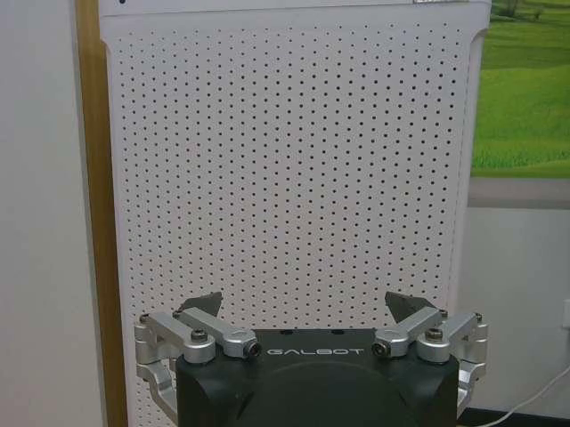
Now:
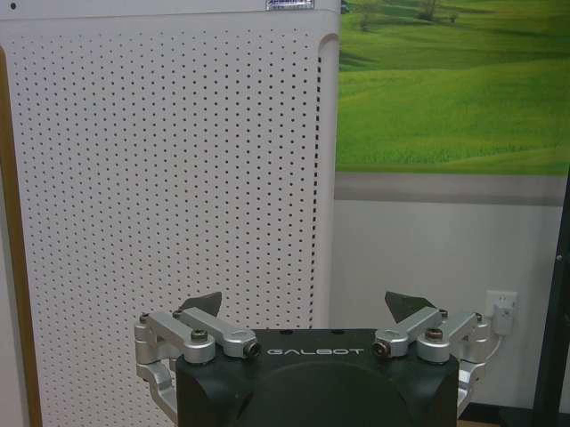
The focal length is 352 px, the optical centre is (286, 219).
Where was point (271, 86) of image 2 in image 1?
[414, 87]
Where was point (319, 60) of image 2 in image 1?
[469, 58]
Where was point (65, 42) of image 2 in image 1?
[179, 38]
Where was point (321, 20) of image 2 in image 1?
[476, 14]
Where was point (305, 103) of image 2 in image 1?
[450, 105]
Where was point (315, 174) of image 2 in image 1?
[457, 183]
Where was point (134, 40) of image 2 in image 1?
[257, 36]
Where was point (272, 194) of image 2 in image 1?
[409, 204]
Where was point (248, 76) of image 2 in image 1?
[388, 75]
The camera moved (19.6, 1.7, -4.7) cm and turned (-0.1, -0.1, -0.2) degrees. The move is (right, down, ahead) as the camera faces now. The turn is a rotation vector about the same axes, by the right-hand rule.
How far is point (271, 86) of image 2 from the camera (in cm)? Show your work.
In image 1: (414, 87)
Lens distortion: small
Corrected for the turn = (414, 87) rotated by (0.1, 0.1, 0.2) degrees = (415, 87)
Disparity in x = 415 − 271 = 144 px
Pixels from centre = 415 − 286 = 129 px
Depth = (focal length × move right − pixels from centre × move ahead) ÷ disparity = (352 × 19.6 − 129 × (-4.7)) ÷ 144 = (6899.2 − (-606.3)) ÷ 144 = 7505.5 ÷ 144 = 52.1 cm
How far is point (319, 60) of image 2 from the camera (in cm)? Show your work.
In image 1: (469, 58)
Lens distortion: small
Corrected for the turn = (469, 58) rotated by (0.1, 0.1, 0.2) degrees = (470, 58)
Disparity in x = 470 − 319 = 151 px
Pixels from centre = 470 − 286 = 184 px
Depth = (focal length × move right − pixels from centre × move ahead) ÷ disparity = (352 × 19.6 − 184 × (-4.7)) ÷ 151 = (6899.2 − (-864.8)) ÷ 151 = 7764 ÷ 151 = 51.4 cm
